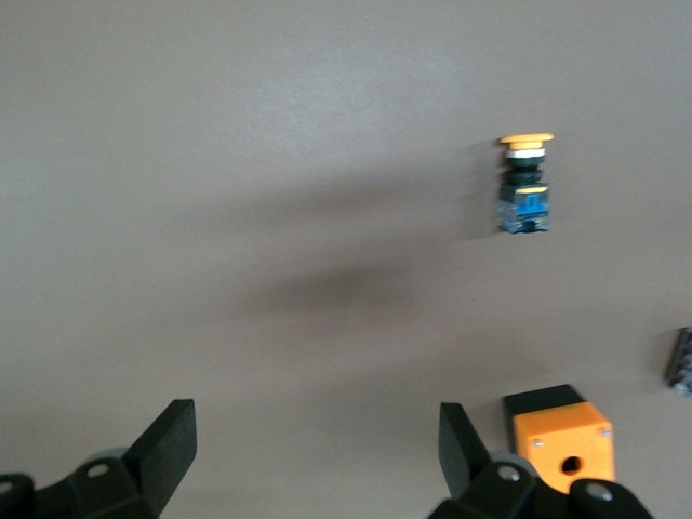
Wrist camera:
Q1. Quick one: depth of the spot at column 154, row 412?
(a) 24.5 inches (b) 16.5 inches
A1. (b) 16.5 inches

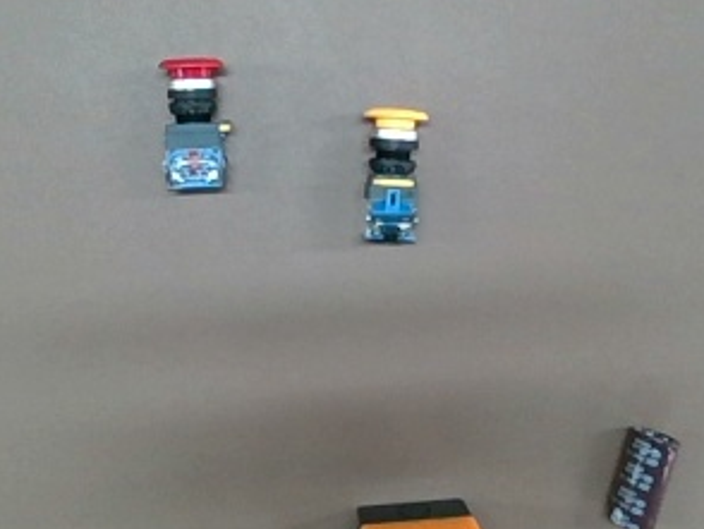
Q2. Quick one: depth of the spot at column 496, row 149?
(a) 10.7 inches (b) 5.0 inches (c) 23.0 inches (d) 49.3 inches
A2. (c) 23.0 inches

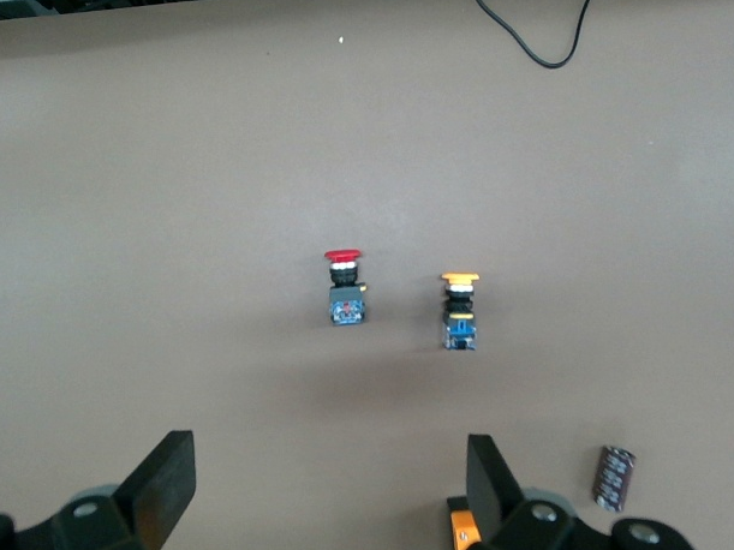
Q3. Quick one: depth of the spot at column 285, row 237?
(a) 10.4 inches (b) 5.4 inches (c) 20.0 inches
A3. (c) 20.0 inches

